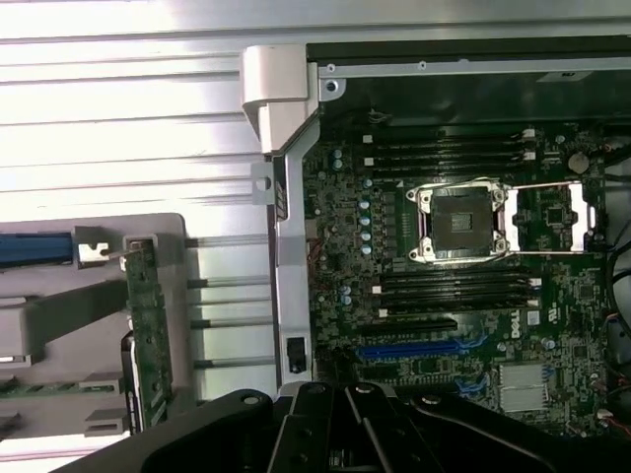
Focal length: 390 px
Has point 363,81 got more than 50cm of space between it and the camera? Return a boolean.

false

What's the distance from my viewpoint to point 234,304?

about 37.9cm

How far away from the viewer does point 608,244 sit?

about 36.7cm

If I'm looking through this camera, how far away is point 225,87?

about 37.0cm

Camera-to-point 402,171 range?

about 35.9cm

Tell me how far it is between point 608,244 and point 225,87.

about 39.7cm

